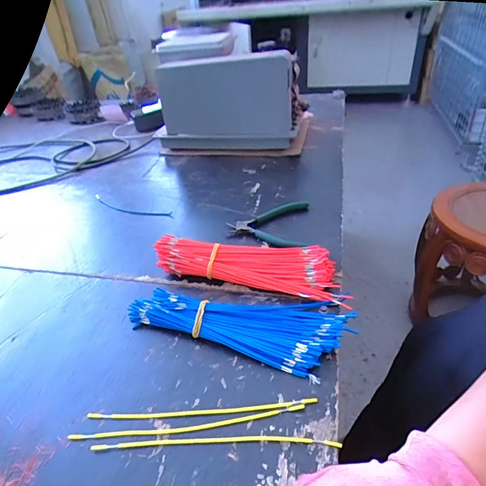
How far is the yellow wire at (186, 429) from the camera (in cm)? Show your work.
Endpoints: (73, 441), (301, 409)
True span ~ 22.2 cm
Span in the image = sqrt((301 - 73)**2 + (441 - 409)**2) = 230 px
Focal length ~ 370 px
Distance = focal length * true span / span in the image = 370 * 22.2 / 230 = 35.7 cm
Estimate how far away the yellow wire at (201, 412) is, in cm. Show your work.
Endpoints: (91, 419), (317, 402)
True span ~ 22.7 cm
Span in the image = sqrt((317 - 91)**2 + (419 - 402)**2) = 227 px
Distance = focal length * true span / span in the image = 370 * 22.7 / 227 = 37.0 cm
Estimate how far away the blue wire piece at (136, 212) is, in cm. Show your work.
Endpoints: (96, 199), (172, 217)
True span ~ 15.2 cm
Span in the image = sqrt((172 - 96)**2 + (217 - 199)**2) = 78 px
Distance = focal length * true span / span in the image = 370 * 15.2 / 78 = 72.1 cm
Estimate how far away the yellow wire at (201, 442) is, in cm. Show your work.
Endpoints: (94, 445), (338, 442)
True span ~ 22.5 cm
Span in the image = sqrt((338 - 94)**2 + (445 - 442)**2) = 244 px
Distance = focal length * true span / span in the image = 370 * 22.5 / 244 = 34.1 cm
